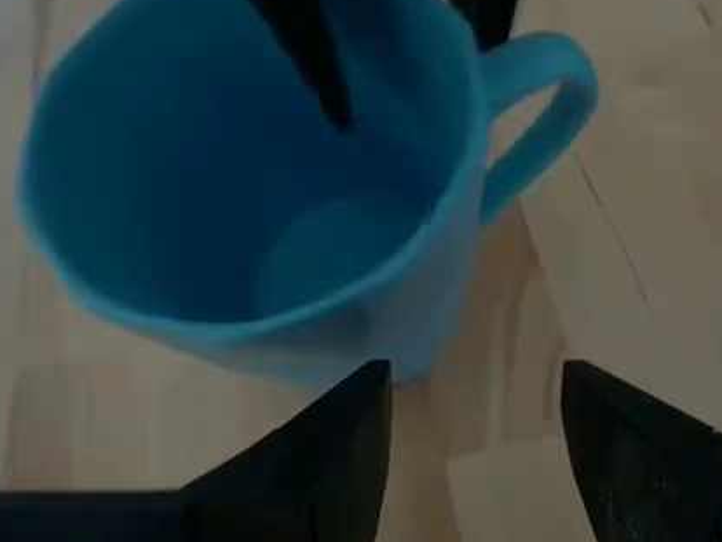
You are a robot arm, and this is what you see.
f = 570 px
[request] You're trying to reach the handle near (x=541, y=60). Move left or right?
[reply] Right
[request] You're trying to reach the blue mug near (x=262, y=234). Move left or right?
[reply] Left
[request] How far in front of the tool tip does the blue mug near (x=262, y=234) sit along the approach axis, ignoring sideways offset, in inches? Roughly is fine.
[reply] Roughly 3 in
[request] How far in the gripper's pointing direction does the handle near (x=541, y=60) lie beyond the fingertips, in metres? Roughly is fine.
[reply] Roughly 0.03 m
